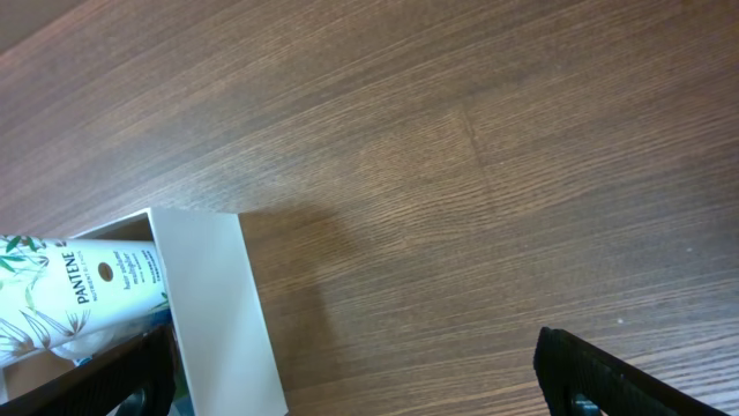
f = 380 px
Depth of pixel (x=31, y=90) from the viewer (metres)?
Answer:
About 0.433 metres
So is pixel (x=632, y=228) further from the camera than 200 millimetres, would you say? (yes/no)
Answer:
Yes
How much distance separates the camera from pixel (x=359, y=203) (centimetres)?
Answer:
About 32.2 centimetres
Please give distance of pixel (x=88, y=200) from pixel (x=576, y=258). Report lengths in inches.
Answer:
About 18.7 inches
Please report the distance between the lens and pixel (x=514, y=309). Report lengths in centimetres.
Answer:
About 28.5 centimetres
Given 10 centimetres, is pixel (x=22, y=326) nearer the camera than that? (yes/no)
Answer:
No
